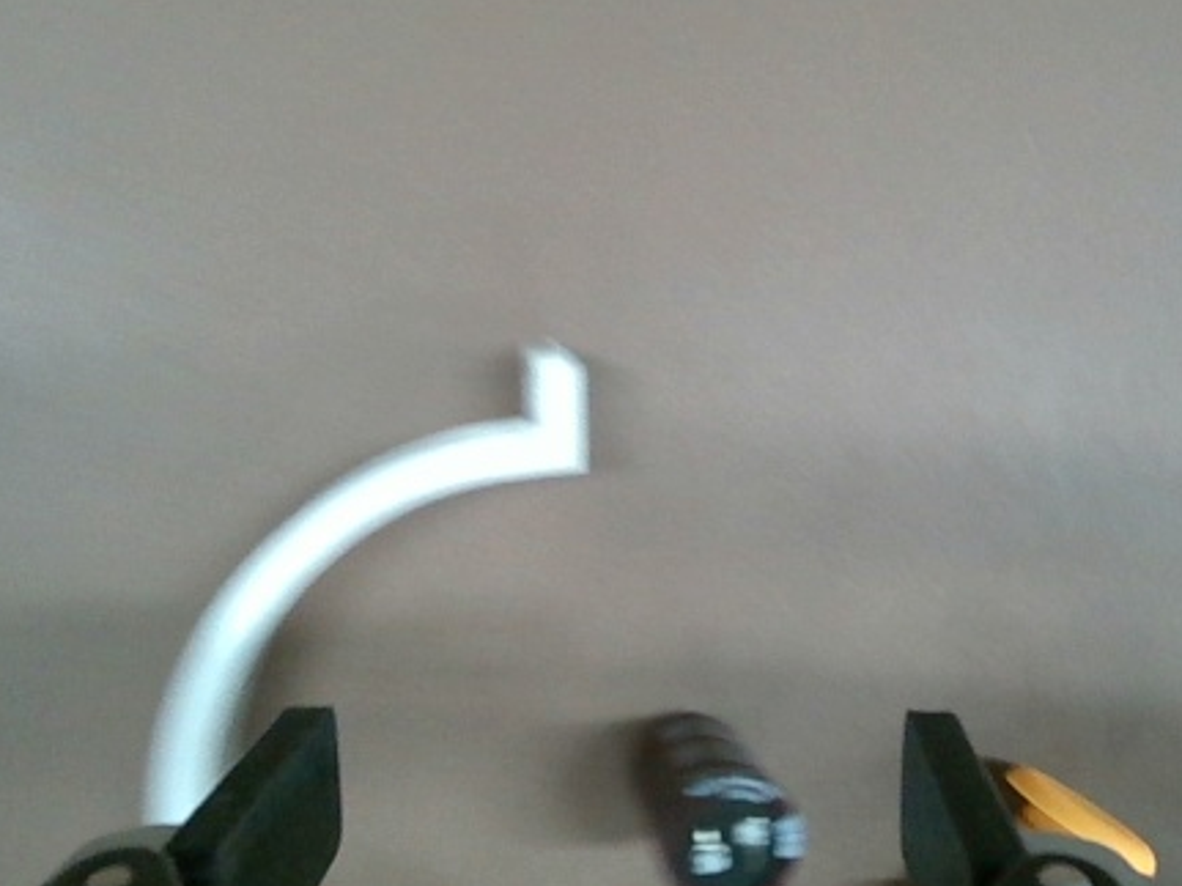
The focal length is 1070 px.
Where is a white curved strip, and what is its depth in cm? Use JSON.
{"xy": [324, 563], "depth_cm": 22.7}
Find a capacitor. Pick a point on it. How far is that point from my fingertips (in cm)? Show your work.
Where the fingertips would meet: at (619, 781), depth ≈ 16.4 cm
Capacitor: at (717, 810), depth ≈ 20.8 cm
Forward = object depth − fingertip depth = 20.8 − 16.4 = 4.4 cm
Right of the fingertips ≈ 1.6 cm
Down from the fingertips ≈ 2.3 cm
Distance = √(forward² + right² + down²) = √(4.4² + 1.6² + 2.3²) = 5.2 cm
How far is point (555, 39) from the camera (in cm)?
25.4
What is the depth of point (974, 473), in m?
0.27
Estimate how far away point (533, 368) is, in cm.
23.3
